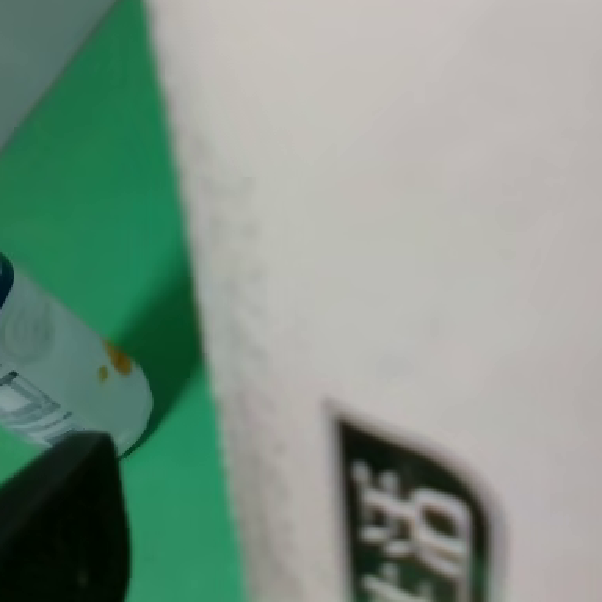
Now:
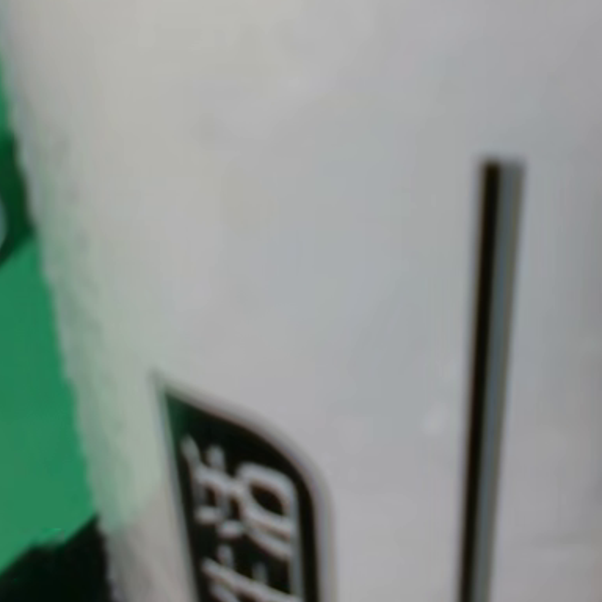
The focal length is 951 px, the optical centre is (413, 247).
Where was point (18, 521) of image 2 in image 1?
out of view
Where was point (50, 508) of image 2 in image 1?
out of view
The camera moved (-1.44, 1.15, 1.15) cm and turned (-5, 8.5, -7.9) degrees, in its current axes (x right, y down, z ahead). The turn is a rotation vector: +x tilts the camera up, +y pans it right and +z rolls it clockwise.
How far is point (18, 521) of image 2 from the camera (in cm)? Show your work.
Same point in image 1: out of view, so can't triangulate
Estimated depth ~ 31.7 cm
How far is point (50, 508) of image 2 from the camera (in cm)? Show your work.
Same point in image 1: out of view, so can't triangulate
Estimated depth ~ 31.9 cm
